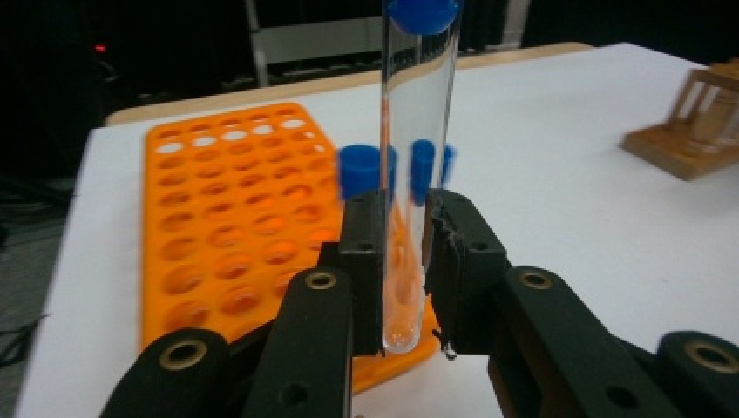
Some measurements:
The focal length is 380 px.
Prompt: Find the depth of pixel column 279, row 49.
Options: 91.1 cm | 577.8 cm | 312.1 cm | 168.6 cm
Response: 168.6 cm

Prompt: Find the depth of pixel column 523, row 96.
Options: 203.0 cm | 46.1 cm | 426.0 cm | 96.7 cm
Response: 46.1 cm

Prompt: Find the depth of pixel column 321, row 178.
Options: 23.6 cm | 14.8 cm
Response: 23.6 cm

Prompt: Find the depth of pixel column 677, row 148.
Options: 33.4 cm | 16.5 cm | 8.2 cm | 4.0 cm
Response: 33.4 cm

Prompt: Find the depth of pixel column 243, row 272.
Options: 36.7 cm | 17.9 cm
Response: 17.9 cm

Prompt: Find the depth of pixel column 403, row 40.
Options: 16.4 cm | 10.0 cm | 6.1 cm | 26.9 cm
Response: 6.1 cm

